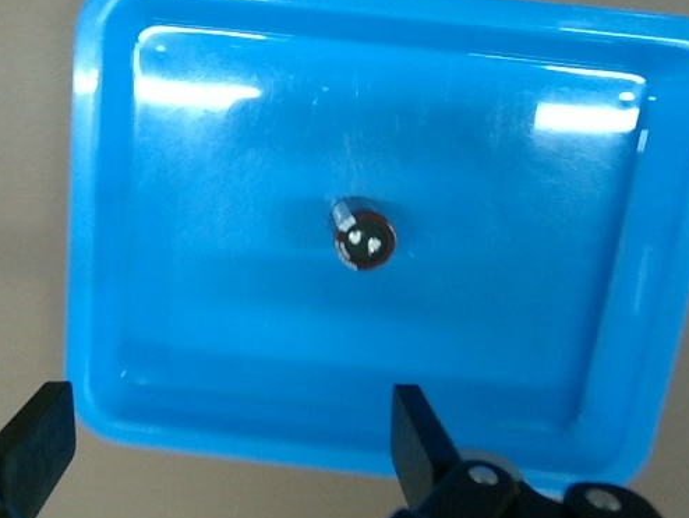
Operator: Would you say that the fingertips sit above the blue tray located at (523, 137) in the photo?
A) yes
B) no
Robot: B
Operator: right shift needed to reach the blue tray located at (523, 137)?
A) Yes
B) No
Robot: A
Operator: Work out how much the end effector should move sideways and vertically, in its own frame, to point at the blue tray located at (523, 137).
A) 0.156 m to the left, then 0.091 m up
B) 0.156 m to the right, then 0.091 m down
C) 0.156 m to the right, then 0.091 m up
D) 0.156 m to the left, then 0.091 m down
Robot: C
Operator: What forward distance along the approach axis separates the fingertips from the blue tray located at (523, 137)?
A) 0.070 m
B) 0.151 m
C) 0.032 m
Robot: B
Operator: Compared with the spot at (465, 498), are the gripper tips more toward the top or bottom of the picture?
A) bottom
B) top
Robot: B
